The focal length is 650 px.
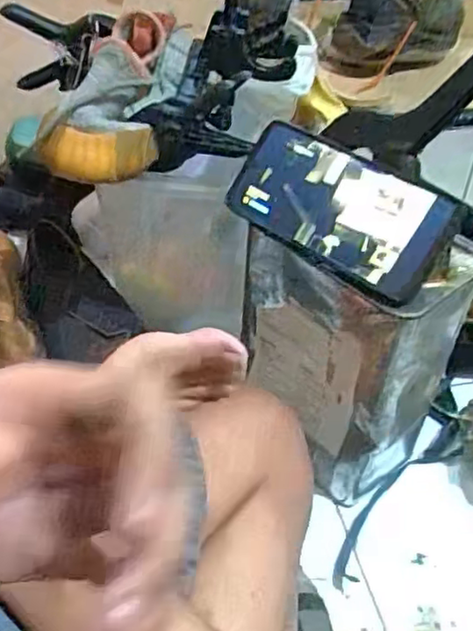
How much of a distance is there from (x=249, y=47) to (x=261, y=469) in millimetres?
399

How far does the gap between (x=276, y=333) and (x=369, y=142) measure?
0.176m

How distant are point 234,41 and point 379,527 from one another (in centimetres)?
47.0

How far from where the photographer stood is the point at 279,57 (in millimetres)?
630

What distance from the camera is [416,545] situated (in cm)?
56.6

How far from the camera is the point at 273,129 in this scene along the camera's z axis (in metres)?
0.513

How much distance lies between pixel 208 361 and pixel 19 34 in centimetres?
54.3

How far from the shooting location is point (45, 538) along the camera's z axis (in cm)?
21.4

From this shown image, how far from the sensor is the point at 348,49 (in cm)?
89.4

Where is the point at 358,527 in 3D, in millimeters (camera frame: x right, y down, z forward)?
(108, 189, 574)

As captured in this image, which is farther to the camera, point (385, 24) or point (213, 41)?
point (385, 24)

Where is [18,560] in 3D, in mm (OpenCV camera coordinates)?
(-76, 85, 217)

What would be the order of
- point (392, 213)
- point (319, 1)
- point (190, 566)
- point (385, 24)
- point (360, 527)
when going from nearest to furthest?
1. point (190, 566)
2. point (392, 213)
3. point (360, 527)
4. point (385, 24)
5. point (319, 1)

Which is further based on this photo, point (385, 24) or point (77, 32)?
point (385, 24)

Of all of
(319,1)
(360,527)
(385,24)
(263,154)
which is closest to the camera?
(263,154)

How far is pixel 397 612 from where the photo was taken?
52.1 cm

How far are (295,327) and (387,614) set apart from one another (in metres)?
0.244

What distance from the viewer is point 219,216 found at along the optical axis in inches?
27.63

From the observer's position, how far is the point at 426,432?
0.668 meters

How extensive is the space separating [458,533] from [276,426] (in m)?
0.212

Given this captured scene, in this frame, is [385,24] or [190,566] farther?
[385,24]

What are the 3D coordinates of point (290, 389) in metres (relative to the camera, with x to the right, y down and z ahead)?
(0.048, 0.068, 0.590)

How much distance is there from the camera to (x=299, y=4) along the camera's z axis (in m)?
1.036
